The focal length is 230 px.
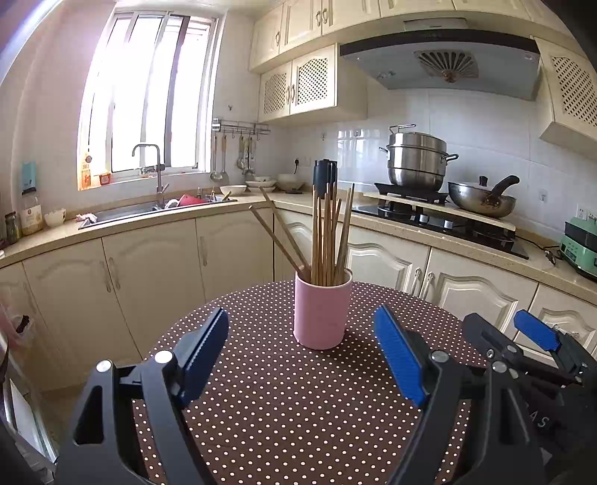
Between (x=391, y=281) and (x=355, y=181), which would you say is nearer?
(x=391, y=281)

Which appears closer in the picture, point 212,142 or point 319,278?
point 319,278

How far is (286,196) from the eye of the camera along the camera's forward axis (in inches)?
55.47

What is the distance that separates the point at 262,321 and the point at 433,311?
0.348 metres

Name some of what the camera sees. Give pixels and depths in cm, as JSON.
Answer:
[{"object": "pink cylindrical cup", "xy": [323, 310], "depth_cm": 30.4}, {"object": "brown polka-dot desk", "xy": [299, 410], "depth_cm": 22.3}]

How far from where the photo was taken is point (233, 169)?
5.189 ft

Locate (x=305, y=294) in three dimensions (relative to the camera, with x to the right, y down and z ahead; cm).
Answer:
(0.6, 6.1, 30.7)

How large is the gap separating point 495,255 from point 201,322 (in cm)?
78.1

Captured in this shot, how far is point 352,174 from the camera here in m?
1.504

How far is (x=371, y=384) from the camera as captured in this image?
0.260 m

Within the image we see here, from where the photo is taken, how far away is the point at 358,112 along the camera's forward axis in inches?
47.42

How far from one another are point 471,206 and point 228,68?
1.789m

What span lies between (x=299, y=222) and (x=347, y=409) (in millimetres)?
942

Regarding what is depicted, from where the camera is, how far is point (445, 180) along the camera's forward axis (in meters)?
1.046

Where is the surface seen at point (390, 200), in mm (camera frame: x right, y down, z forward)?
(374, -202, 885)

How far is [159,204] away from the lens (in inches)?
45.37

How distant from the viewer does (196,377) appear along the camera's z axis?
0.072 meters

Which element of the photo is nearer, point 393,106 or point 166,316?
point 166,316
